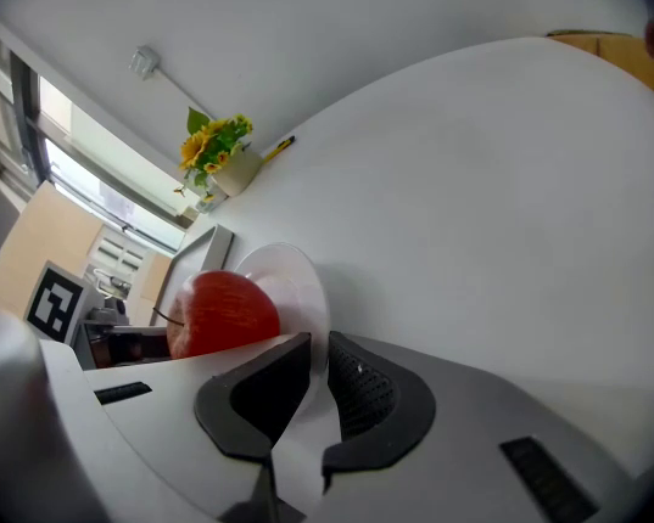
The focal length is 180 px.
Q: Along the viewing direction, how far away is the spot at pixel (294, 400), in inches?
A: Approximately 3.6 inches.
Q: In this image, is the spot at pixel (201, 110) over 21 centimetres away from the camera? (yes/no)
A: Yes.
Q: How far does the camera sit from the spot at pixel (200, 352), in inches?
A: Approximately 4.0 inches.
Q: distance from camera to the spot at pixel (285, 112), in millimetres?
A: Approximately 432 millimetres.
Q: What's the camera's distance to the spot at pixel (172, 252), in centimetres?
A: Approximately 172.8 centimetres.
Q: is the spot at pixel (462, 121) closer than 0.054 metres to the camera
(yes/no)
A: No.
